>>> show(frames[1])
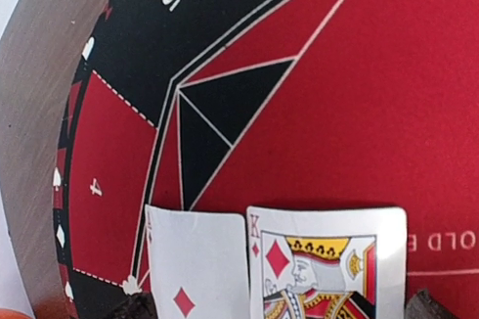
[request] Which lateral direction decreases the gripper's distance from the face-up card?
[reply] right
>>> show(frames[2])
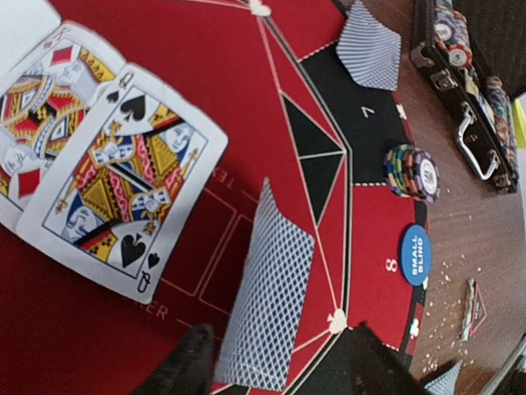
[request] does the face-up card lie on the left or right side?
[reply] left
